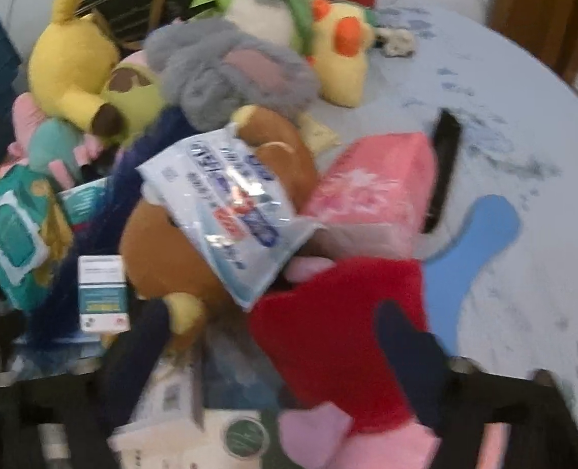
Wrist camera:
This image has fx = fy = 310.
### Point 128,339 is how far from the camera?
That's 8.1cm.

### Point 294,370 is how far from the camera?
That's 16.7cm.

### Point 202,38 is how far from the camera?
That's 22.8cm.

### Point 60,207 is how far from the camera?
That's 27.9cm.

### Point 284,341 is how far from the camera?
That's 16.7cm.

### Point 152,406 is how far from the camera?
That's 16.4cm.

### Give the depth of point 514,41 relative to the camera.
It's 52.3cm away.

